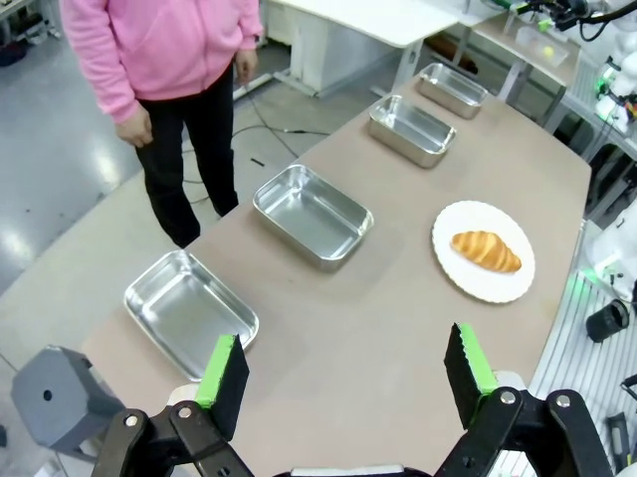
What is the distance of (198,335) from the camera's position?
509 mm

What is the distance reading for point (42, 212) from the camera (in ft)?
5.156

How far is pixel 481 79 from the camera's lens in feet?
8.961

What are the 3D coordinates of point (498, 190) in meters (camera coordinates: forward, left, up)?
(0.746, -0.408, 0.122)

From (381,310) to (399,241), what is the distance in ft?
0.462

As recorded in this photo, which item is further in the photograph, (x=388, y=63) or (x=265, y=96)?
(x=388, y=63)

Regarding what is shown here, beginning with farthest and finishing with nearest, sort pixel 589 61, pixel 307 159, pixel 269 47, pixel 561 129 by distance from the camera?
pixel 269 47
pixel 561 129
pixel 589 61
pixel 307 159

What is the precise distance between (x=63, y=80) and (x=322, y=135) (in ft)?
7.373

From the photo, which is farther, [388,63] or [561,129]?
[388,63]

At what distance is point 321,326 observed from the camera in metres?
0.540

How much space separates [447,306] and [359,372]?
0.630 feet

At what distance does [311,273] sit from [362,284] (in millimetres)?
87

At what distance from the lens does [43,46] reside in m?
2.571

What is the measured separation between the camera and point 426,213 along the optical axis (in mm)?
683

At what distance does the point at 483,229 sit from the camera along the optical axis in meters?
0.669

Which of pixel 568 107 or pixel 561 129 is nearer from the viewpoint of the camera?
pixel 568 107

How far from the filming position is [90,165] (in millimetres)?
1775

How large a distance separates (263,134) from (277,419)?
71.44 inches

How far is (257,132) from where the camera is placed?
6.635 feet

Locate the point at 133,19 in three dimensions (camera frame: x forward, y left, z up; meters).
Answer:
(0.577, 0.384, 0.468)

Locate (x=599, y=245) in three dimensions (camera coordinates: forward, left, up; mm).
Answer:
(806, -799, -6)

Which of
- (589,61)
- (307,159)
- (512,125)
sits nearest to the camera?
(307,159)

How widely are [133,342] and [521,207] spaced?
812 mm
